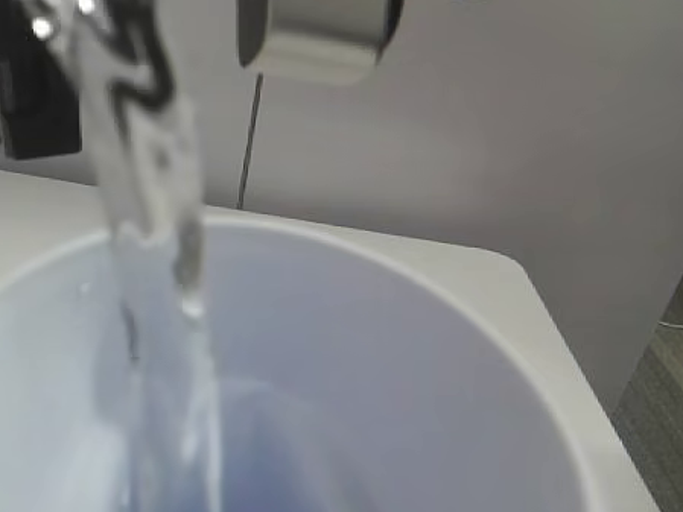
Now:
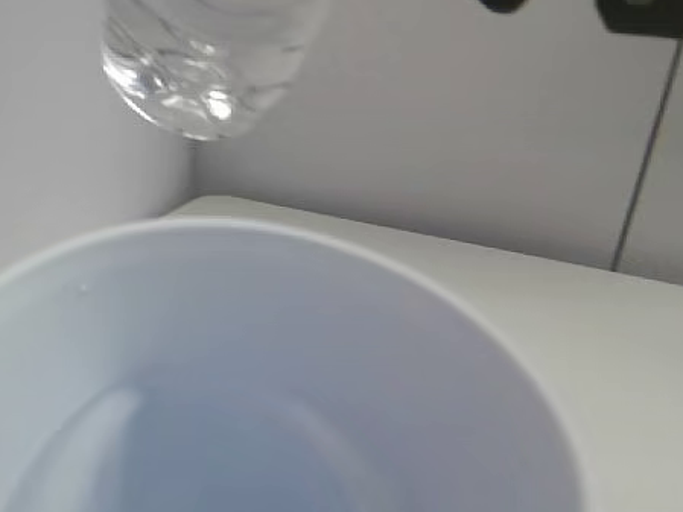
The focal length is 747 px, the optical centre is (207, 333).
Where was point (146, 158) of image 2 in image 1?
out of view
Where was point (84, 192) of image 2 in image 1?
out of view
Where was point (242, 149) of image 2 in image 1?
out of view
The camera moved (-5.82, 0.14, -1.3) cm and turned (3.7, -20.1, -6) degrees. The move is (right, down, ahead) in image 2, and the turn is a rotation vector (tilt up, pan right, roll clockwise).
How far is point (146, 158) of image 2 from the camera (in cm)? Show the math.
Same point in image 1: out of view, so can't triangulate
Depth ≈ 63.6 cm
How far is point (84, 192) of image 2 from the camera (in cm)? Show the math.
Same point in image 1: out of view, so can't triangulate
Depth ≈ 57.0 cm
